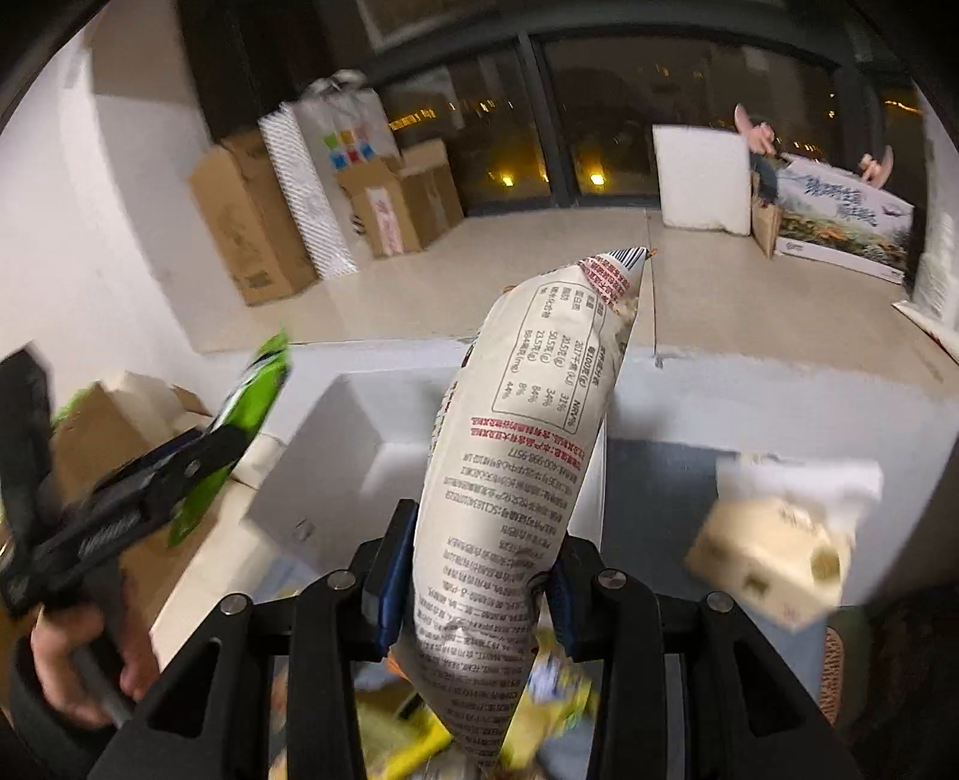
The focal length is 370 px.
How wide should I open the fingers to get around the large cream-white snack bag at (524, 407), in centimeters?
4 centimeters

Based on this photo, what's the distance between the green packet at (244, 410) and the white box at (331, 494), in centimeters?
23 centimeters

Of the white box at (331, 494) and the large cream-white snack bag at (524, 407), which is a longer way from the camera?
the white box

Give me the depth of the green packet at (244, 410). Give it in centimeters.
17 centimeters

